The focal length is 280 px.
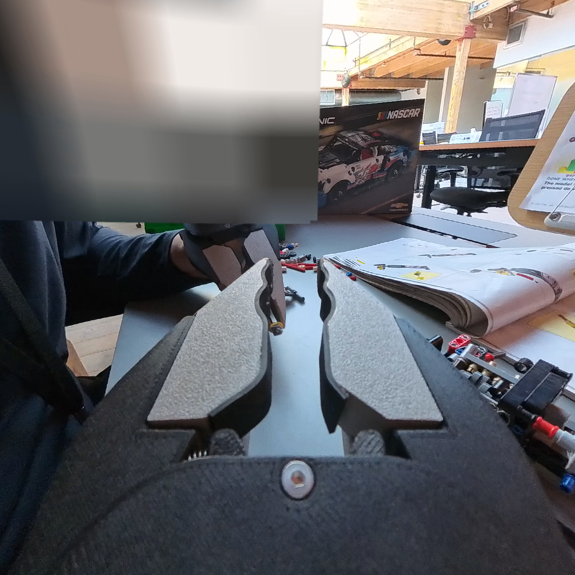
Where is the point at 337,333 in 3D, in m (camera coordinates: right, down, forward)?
(0.016, 0.014, 0.088)

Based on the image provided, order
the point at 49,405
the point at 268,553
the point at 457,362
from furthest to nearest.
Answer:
1. the point at 49,405
2. the point at 457,362
3. the point at 268,553

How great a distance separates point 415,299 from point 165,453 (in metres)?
0.314

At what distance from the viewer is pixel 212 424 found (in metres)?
0.064

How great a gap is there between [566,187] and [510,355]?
298 mm

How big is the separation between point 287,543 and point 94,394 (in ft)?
1.380

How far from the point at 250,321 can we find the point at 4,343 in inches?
8.15

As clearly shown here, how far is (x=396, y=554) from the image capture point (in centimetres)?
4.1

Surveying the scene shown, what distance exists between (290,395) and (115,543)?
18.9cm

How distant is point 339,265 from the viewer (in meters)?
0.451

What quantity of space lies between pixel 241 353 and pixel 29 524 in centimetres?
22.5

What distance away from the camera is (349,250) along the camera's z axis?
522 mm

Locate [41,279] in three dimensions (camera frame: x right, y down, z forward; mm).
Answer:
(-220, -8, 257)

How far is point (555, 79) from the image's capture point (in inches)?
132.71

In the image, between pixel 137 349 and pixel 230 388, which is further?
pixel 137 349

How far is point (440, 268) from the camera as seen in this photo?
0.352 metres

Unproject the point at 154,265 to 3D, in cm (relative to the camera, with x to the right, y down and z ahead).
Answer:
(-18.1, -3.1, 38.7)

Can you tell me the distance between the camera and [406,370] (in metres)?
0.075

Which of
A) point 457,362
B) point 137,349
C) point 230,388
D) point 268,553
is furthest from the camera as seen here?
point 137,349

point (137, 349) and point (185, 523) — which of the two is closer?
point (185, 523)

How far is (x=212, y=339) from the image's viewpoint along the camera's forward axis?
0.086 meters

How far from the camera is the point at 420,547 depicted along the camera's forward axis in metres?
0.041

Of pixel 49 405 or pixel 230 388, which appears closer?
pixel 230 388
